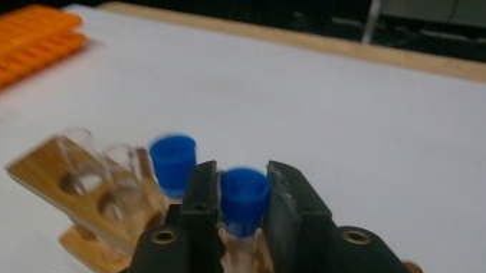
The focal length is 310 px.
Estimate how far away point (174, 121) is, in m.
0.34
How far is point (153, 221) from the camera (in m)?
0.13
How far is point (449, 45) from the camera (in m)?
1.68
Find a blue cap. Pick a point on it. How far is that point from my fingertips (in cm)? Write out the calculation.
Where the fingertips would meet: pixel (235, 190), depth ≈ 11.2 cm
Blue cap: pixel (243, 183), depth ≈ 9.3 cm
Forward = object depth − fingertip depth = 9.3 − 11.2 = -1.9 cm
Right of the fingertips ≈ 0.1 cm
Down from the fingertips ≈ -0.3 cm
Total distance = √(forward² + right² + down²) = √((-1.9)² + 0.1² + (-0.3)²) = 1.9 cm
